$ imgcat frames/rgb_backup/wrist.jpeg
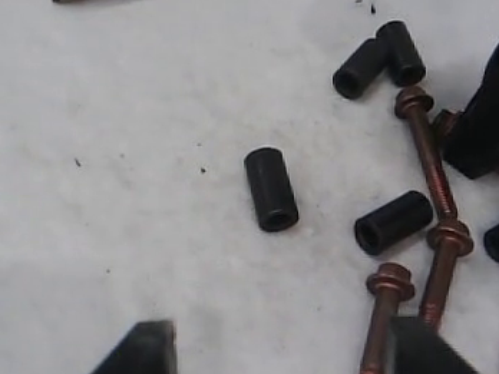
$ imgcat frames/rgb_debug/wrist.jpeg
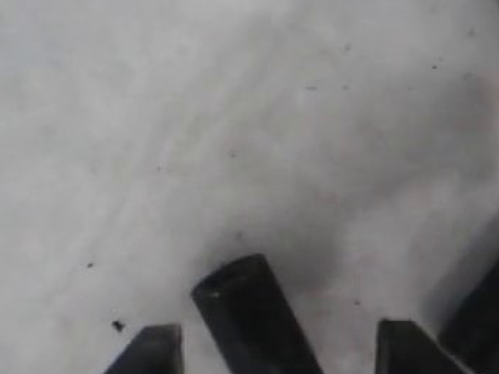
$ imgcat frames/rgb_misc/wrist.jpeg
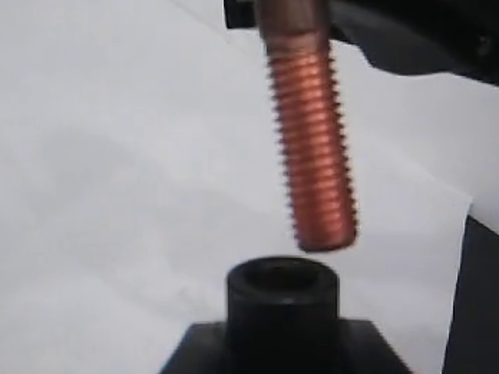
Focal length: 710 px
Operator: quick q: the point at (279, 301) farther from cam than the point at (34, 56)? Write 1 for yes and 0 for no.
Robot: 0
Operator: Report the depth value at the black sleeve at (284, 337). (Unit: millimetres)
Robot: Close to 100 millimetres.
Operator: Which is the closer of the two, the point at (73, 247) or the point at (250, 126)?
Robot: The point at (73, 247) is nearer the lens.
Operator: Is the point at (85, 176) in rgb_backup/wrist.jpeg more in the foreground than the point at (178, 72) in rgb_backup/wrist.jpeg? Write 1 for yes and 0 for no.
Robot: 1
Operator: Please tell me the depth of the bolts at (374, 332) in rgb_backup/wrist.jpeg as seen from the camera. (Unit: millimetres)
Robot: The camera is 273 millimetres from the bolts at (374, 332) in rgb_backup/wrist.jpeg.
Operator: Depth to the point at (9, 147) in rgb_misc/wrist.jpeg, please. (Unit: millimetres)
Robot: 486 millimetres.
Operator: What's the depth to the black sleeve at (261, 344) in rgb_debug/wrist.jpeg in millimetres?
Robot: 135 millimetres.
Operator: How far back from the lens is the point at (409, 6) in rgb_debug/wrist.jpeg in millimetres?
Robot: Estimated at 143 millimetres.
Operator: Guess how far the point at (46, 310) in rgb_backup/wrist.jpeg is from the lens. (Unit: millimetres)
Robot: Maybe 256 millimetres.
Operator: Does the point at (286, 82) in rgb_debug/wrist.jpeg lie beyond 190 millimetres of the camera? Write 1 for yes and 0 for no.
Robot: 0
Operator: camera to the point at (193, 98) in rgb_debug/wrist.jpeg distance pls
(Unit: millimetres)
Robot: Roughly 140 millimetres from the viewpoint.
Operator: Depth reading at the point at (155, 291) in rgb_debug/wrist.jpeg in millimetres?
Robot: Its depth is about 144 millimetres.
